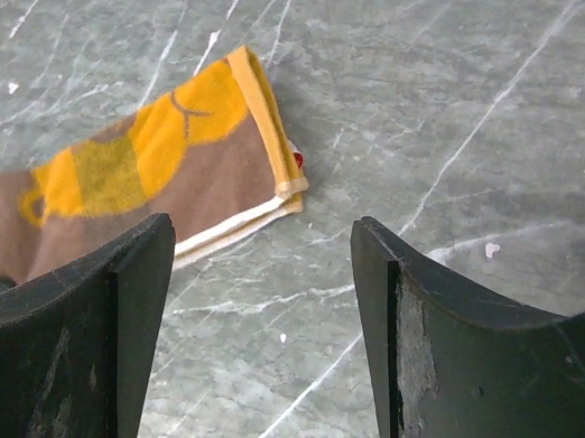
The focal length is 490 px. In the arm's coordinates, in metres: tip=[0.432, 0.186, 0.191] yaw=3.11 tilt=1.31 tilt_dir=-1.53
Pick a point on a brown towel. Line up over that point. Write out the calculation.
Brown towel: pixel (193, 160)
Spot straight below the gripper: (345, 310)
Offset right in the image ≈ -0.101 m
Offset up in the image ≈ 0.106 m
Image right, in the arm's axes = (cos(yaw), sin(yaw)) = (cos(3.11), sin(3.11)) = (-1.000, 0.032)
Image up, in the arm's axes = (-sin(yaw), cos(yaw)) = (-0.032, -1.000)
Move = offset right × image right + offset up × image up = -0.101 × (-1.000, 0.032) + 0.106 × (-0.032, -1.000) = (0.098, -0.109) m
Target = tip + move = (0.432, 0.186) + (0.098, -0.109) = (0.530, 0.077) m
Length of the move = √(0.098² + (-0.109)²) = 0.147 m
Lined up already (within 0.02 m)? 0.147 ≥ 0.02, so no
